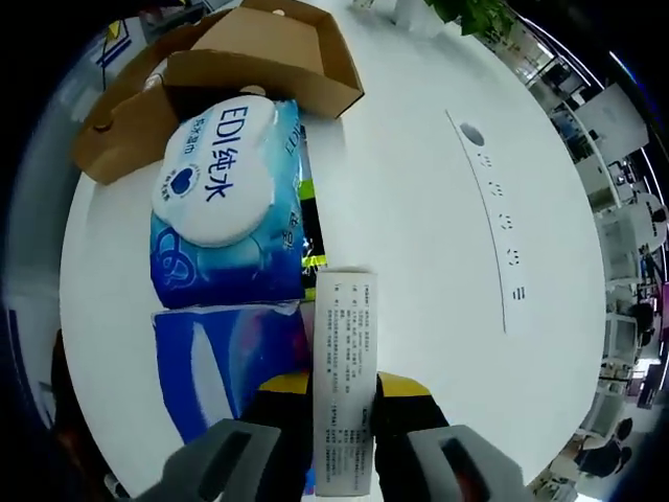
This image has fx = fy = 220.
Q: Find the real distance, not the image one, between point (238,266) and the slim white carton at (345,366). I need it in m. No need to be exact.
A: It's about 0.07 meters.
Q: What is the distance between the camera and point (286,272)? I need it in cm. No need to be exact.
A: It's about 12 centimeters away.
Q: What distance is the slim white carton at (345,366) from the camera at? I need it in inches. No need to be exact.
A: That's 3 inches.
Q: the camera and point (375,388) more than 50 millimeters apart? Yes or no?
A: yes
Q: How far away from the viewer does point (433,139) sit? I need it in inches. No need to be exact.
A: Somewhere near 8 inches.
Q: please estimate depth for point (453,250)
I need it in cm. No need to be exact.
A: About 18 centimeters.
